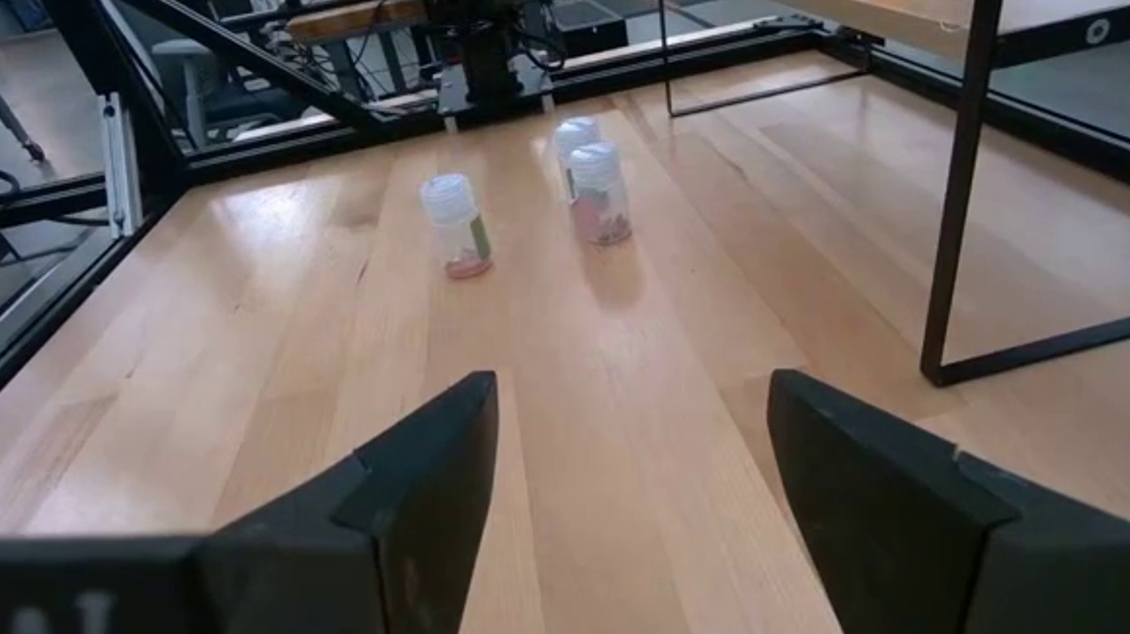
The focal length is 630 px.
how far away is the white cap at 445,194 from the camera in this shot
About 394 millimeters.
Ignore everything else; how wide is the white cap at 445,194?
That'd be about 31 millimeters.
